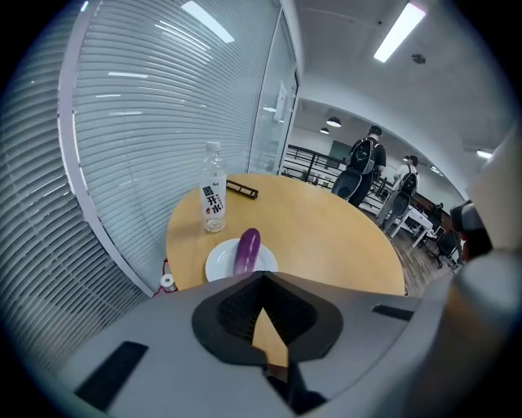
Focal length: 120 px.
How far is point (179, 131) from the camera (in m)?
0.395
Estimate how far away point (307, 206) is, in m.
0.579
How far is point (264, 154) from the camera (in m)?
1.495
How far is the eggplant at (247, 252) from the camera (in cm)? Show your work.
Real size ≈ 4.5 cm
Edge pixels: (236, 250), (257, 254)
Apparent size = sqrt((257 - 236)^2 + (254 - 250)^2) = 21 px
Distance from the camera = focal length * real size / apparent size = 120 * 4.5 / 21 = 25.7 cm
